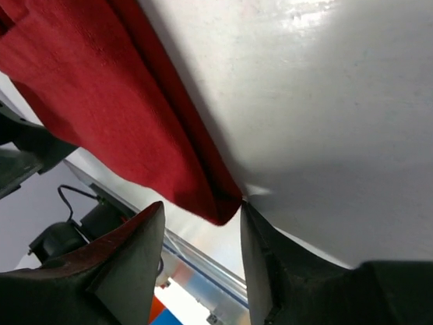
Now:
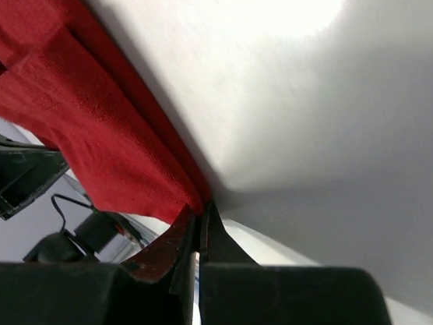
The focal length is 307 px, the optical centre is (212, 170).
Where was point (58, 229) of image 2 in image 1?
[65, 219]
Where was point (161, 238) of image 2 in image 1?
on the gripper
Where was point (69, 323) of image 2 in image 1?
on the gripper
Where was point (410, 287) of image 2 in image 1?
out of view
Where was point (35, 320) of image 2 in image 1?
on the gripper
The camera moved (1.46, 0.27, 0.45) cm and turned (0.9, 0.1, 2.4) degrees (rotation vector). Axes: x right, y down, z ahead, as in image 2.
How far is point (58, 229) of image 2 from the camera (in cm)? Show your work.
In image 1: (65, 219)
Lens distortion: small
Without the rotation = (65, 219) rotated by (-0.9, -0.1, -2.4) degrees = (66, 230)
Disparity in x = 66 - 58 = 8 px, too small to triangulate
Estimated depth: about 80.1 cm
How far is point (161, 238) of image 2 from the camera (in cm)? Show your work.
In image 1: it moves with the camera, so can't triangulate
Estimated depth: about 9.7 cm
